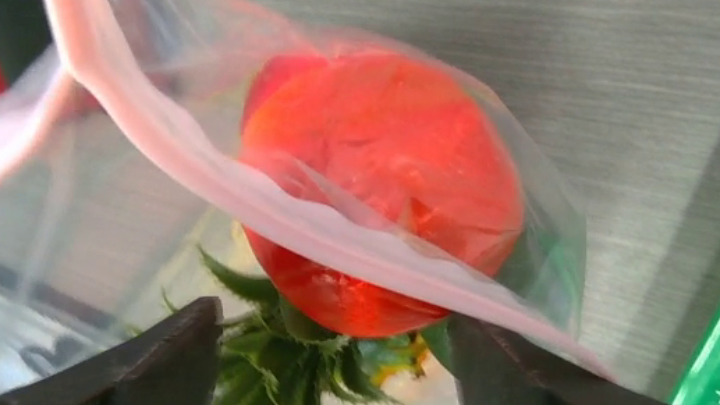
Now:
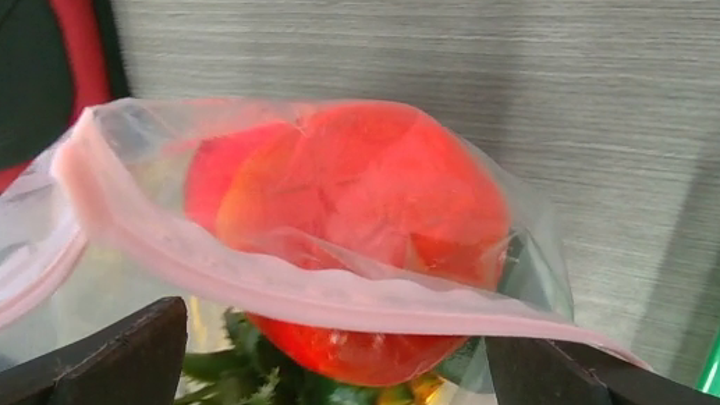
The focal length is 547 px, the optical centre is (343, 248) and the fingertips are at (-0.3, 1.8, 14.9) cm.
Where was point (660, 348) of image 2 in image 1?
[678, 290]
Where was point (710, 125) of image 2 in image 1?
out of view
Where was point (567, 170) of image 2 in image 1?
[601, 110]
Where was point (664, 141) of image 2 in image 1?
[702, 82]
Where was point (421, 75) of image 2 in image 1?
[460, 9]
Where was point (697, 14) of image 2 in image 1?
out of view
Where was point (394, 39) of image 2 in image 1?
out of view
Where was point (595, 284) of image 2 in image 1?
[619, 225]
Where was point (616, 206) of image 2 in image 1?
[647, 148]
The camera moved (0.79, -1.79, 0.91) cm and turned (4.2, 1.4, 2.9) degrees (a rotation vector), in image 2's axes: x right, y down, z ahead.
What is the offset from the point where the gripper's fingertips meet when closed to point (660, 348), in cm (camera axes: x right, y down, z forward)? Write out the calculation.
Same point in image 1: (678, 290)
Lens distortion: small
Corrected for the turn = (678, 290) rotated by (-4.2, -1.4, -2.9) degrees = (665, 313)
Shift in y = 313 − 348 = -35 px
Pixels from centre = 313 − 248 = 65 px
Depth = (focal length × move down − pixels from centre × move ahead) / shift = (547 × (-1.79) − 65 × 0.91) / (-35) = (-979.13 − 59.15) / (-35) = -1038.28 / (-35) = 29.7 cm
Right of the camera ≈ 17.4 cm
Down from the camera ≈ 5.5 cm
From the fingertips = (right, down, depth) − fingertips = (17.4, 5.5, 29.7) − (-0.3, 1.8, 14.9) = (17.7, 3.7, 14.8) cm
Would the fingertips close on that exact spot? no
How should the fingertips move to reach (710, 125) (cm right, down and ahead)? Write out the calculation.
Same point in image 1: out of view, so can't triangulate
Depth by eye ≈ 26.2 cm
Right of the camera ≈ 17.9 cm
Down from the camera ≈ -6.0 cm
From the fingertips = (right, down, depth) − fingertips = (17.9, -6.0, 26.2) − (-0.3, 1.8, 14.9) = (18.2, -7.8, 11.3) cm
Would the fingertips close on that exact spot? no
